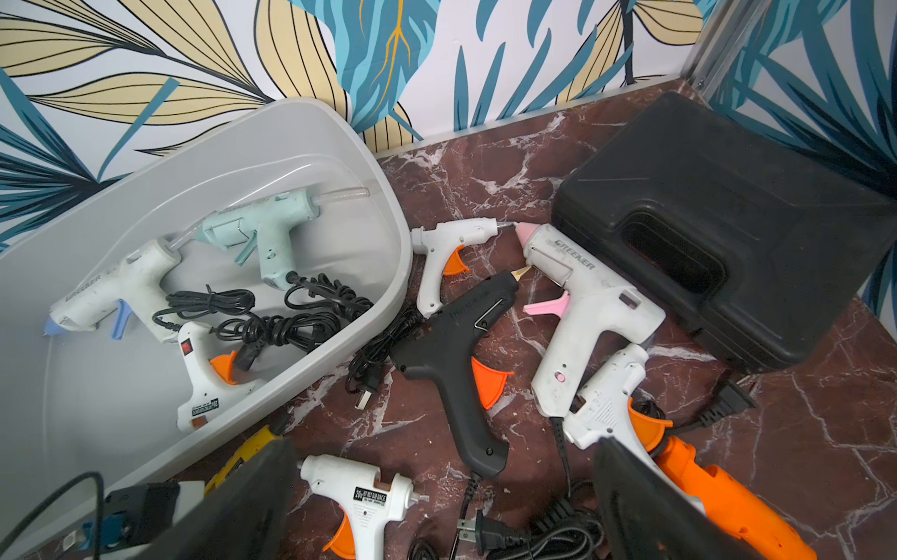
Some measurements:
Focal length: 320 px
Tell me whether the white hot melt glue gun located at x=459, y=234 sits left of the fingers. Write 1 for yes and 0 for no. 0
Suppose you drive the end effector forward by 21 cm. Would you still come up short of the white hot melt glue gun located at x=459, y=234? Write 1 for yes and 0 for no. 1
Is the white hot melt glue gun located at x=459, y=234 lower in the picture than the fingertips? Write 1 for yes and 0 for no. 0
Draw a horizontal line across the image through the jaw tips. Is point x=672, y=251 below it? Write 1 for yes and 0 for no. 0
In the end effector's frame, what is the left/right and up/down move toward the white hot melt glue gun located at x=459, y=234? 1.9 cm right / 3.5 cm down
